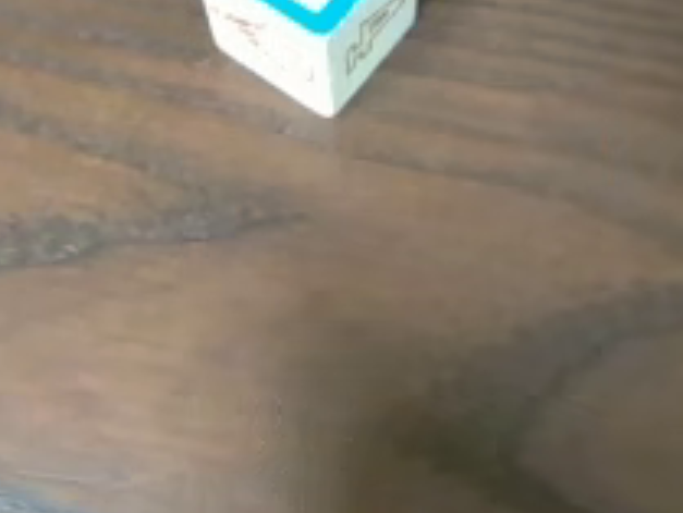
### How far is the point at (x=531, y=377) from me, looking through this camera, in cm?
18.1

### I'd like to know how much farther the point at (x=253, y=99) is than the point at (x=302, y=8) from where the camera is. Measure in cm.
2.8

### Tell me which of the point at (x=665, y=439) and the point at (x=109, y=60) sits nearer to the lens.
point at (x=665, y=439)

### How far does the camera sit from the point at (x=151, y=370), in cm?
18.4

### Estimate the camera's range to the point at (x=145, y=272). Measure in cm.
19.0

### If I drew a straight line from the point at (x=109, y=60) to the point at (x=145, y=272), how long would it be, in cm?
4.5

